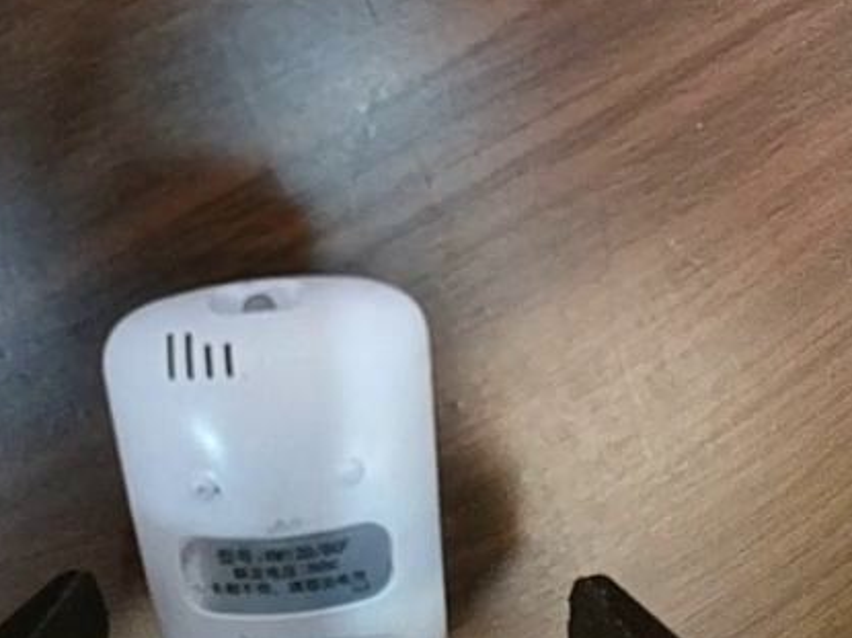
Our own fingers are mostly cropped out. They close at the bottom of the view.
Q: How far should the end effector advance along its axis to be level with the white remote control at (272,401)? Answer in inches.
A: 0.2 in
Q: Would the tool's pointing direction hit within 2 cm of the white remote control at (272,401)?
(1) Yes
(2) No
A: 2
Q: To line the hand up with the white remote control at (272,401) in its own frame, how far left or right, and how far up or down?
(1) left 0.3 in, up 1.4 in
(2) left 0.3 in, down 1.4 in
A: 1
